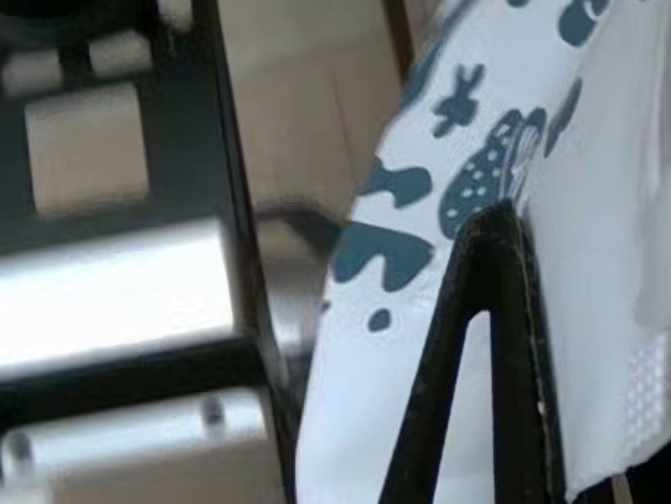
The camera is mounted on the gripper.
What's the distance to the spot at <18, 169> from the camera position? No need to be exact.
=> The depth is 51 centimetres.
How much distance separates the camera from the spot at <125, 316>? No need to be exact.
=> It's about 47 centimetres away.
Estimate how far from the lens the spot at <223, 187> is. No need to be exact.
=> Roughly 48 centimetres from the viewpoint.
